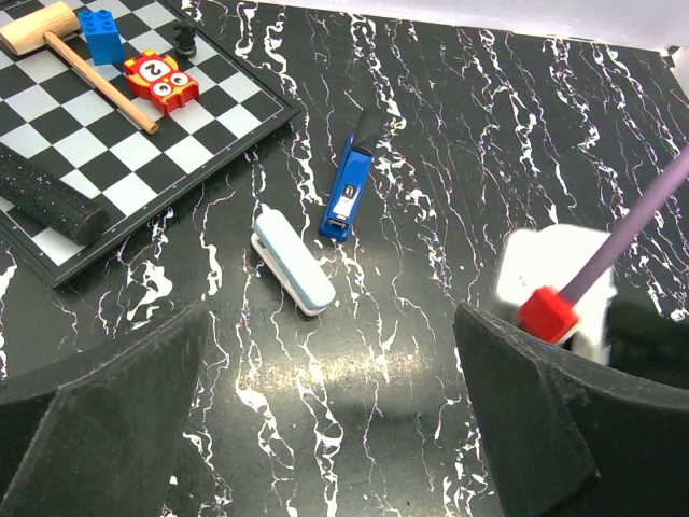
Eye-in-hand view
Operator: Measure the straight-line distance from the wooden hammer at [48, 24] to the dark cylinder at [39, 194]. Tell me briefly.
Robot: I get 21.5cm.
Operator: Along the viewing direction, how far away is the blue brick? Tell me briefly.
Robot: Looks like 42.8cm.
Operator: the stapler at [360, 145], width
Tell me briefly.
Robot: About 3.2cm, judging by the image.
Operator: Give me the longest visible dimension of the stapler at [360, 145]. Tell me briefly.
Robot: I'd guess 15.2cm.
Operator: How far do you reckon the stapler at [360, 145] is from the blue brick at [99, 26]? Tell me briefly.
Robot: Just about 29.4cm.
